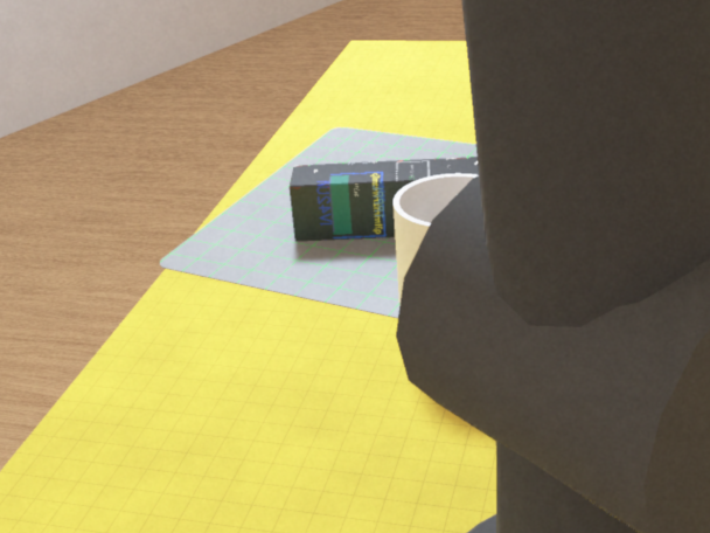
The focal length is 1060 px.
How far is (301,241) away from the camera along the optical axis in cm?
74.9

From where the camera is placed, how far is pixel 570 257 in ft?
0.949

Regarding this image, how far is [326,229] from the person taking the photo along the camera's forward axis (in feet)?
2.437

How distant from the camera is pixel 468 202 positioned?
0.347 meters

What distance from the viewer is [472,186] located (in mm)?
351

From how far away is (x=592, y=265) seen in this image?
0.947 feet

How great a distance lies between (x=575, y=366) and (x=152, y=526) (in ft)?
0.913

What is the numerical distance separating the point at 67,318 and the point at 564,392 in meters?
1.954

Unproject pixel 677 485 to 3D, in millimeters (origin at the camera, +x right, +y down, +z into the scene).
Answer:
(91, 62, 298)

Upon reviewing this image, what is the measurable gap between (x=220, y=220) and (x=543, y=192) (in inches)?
20.75

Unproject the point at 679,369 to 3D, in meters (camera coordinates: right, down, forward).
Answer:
(0.085, 0.027, 0.278)

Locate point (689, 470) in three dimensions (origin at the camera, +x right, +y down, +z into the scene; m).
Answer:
(0.094, 0.057, 0.299)

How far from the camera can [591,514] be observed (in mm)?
337

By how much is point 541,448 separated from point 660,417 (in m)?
0.050

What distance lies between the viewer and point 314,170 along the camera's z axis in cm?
74.8

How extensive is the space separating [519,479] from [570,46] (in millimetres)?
157

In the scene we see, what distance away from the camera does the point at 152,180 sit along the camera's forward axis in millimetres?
2720
